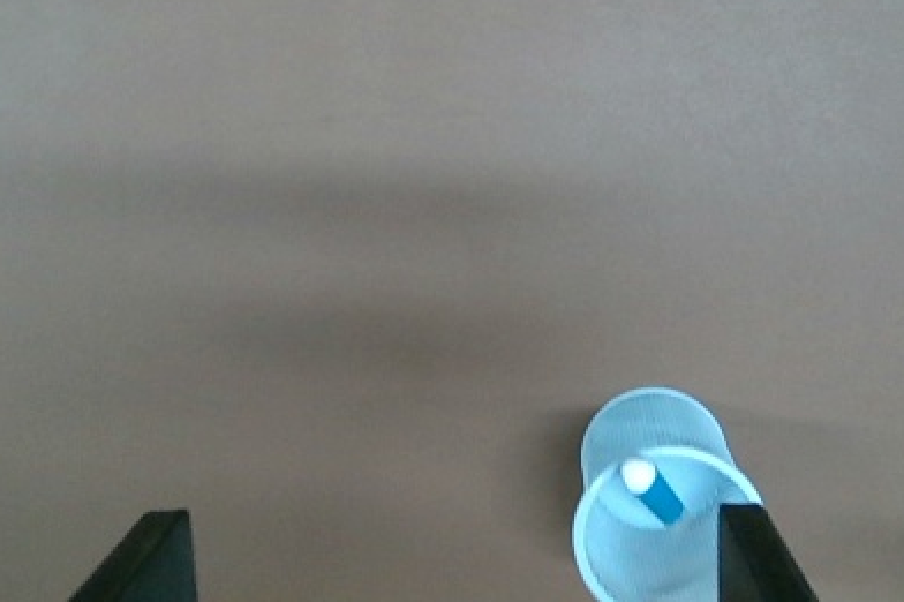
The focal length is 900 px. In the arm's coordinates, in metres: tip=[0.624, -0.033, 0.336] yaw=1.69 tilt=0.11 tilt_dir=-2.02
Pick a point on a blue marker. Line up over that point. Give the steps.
Blue marker: at (644, 483)
Where the gripper would land: (544, 271)
Gap right in the image ≈ 0.048 m
Gap up in the image ≈ -0.077 m
Image right, in the arm's axes = (cos(yaw), sin(yaw)) = (cos(1.69), sin(1.69)) = (-0.119, 0.993)
Image up, in the arm's axes = (-sin(yaw), cos(yaw)) = (-0.993, -0.119)
Move = gap right * image right + gap up * image up = 0.048 * (-0.119, 0.993) + (-0.077) * (-0.993, -0.119) = (0.071, 0.057) m
Goal = tip + move = (0.624, -0.033) + (0.071, 0.057) = (0.695, 0.024) m
Distance to move = sqrt(0.071^2 + 0.057^2) = 0.091 m
Lined up to begin with (within 0.02 m)? 0.091 >= 0.02, so no
